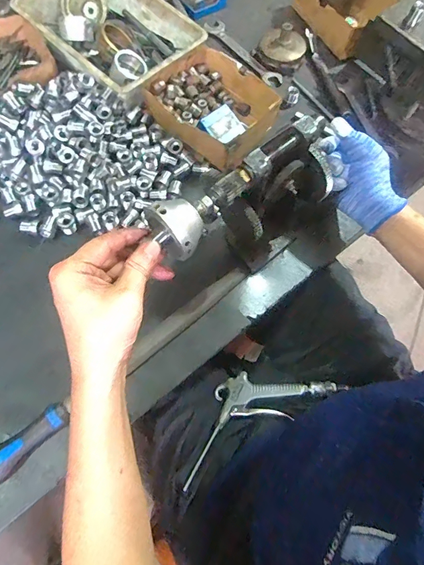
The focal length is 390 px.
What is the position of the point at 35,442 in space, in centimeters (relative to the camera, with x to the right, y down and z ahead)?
(-17.9, 16.2, 39.4)

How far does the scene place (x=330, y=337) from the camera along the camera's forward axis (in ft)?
1.820

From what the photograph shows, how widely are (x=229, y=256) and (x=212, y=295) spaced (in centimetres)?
7.5

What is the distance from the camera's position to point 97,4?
616 mm

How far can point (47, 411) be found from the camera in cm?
39.4

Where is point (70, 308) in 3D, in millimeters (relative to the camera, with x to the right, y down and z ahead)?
(-101, 18, 276)

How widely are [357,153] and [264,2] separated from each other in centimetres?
45.6

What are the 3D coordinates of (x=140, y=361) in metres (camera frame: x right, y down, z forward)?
(-0.080, 0.089, 0.437)

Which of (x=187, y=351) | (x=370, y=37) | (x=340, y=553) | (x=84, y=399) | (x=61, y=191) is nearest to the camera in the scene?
(x=340, y=553)

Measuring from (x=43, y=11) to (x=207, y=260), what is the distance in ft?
1.528

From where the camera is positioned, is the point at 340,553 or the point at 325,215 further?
the point at 325,215

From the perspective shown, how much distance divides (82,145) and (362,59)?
459 mm

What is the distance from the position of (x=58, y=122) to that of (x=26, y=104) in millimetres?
63

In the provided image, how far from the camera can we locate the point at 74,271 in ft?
0.909

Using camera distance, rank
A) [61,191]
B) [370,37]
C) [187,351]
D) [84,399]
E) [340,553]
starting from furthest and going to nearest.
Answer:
[370,37] → [61,191] → [187,351] → [84,399] → [340,553]

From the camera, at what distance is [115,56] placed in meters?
0.529

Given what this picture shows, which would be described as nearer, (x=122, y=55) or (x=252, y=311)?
(x=252, y=311)

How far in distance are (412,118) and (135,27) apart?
1.497ft

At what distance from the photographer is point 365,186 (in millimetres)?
453

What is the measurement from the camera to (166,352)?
446 mm

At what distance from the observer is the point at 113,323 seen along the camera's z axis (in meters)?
0.278

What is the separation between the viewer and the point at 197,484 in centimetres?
50.4

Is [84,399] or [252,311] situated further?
[252,311]
